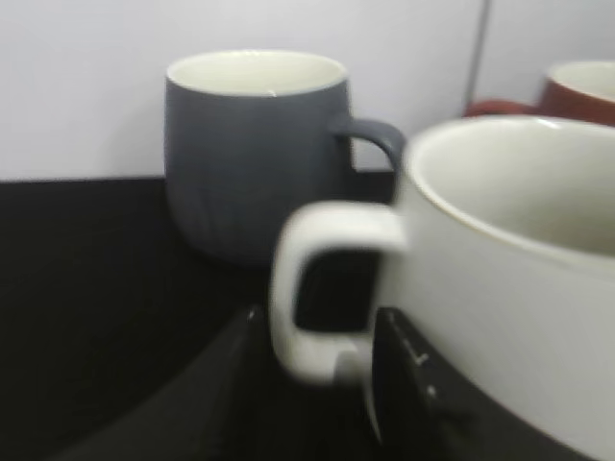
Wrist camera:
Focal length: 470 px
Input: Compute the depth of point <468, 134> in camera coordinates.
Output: 135 millimetres.
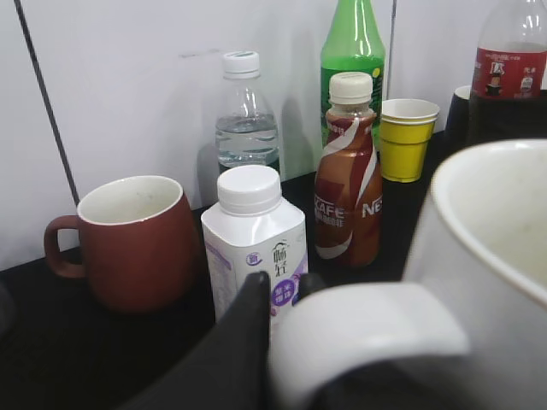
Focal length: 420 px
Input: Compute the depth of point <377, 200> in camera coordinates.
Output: 341 millimetres.
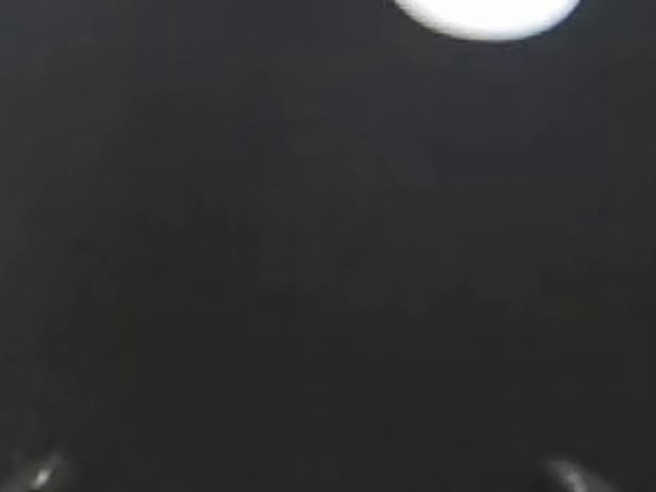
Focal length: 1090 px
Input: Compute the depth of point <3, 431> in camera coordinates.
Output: 322 millimetres.
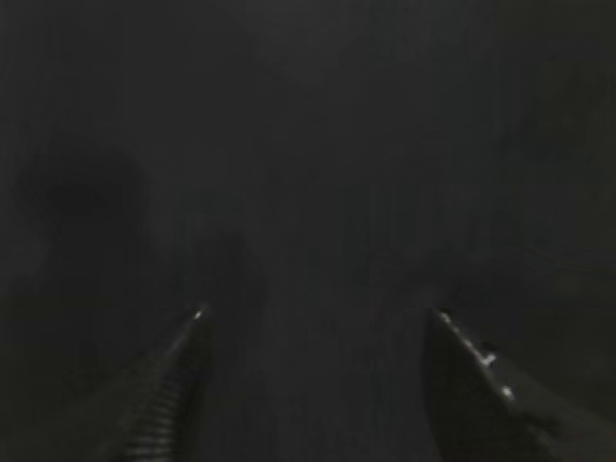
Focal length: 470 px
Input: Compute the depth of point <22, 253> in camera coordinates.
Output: 298 millimetres.
